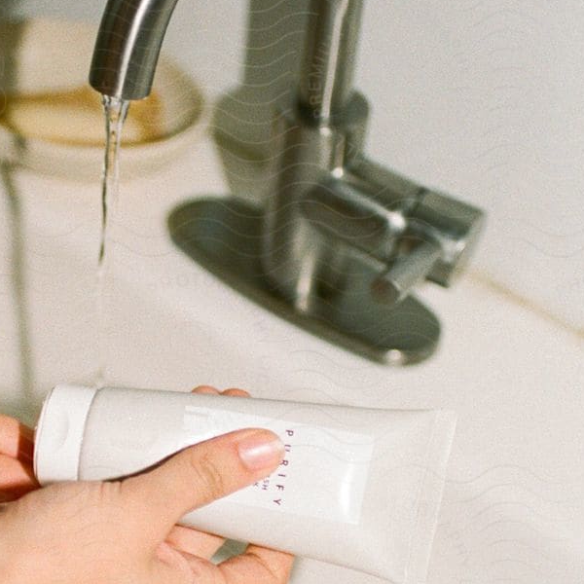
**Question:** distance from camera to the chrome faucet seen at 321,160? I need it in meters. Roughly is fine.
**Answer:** 0.60

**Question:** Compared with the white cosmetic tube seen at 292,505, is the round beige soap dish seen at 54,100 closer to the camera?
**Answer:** nope

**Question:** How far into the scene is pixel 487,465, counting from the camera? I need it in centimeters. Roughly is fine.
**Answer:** 62

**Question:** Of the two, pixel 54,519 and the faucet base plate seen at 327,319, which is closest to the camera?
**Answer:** pixel 54,519

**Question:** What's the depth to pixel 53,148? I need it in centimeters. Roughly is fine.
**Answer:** 71

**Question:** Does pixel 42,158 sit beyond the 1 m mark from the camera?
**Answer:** nope

